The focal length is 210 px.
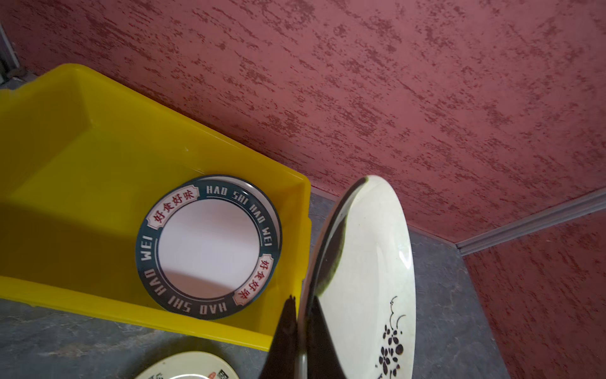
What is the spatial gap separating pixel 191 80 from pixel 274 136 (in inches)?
6.57

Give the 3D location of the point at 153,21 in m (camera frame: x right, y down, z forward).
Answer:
(-0.203, -0.214, 0.292)

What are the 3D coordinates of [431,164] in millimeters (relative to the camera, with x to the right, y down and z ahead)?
(290, -49, 472)

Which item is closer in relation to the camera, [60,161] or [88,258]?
[88,258]

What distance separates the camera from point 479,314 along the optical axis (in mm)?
600

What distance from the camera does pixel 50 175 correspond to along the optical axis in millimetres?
280

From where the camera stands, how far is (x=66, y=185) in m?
0.283

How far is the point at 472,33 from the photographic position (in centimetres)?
28.2

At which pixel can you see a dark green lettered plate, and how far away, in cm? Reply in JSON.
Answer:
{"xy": [209, 245], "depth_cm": 30.4}

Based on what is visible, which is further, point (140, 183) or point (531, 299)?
point (531, 299)

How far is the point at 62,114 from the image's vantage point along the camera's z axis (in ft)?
0.911

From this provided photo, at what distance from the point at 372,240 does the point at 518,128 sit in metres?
0.434

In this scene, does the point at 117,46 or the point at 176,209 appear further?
the point at 117,46

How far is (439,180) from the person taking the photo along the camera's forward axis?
0.511 meters

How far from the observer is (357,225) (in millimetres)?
152

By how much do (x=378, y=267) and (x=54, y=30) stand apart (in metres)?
0.519

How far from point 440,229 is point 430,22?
0.604 metres

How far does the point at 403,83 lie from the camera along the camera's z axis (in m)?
0.337
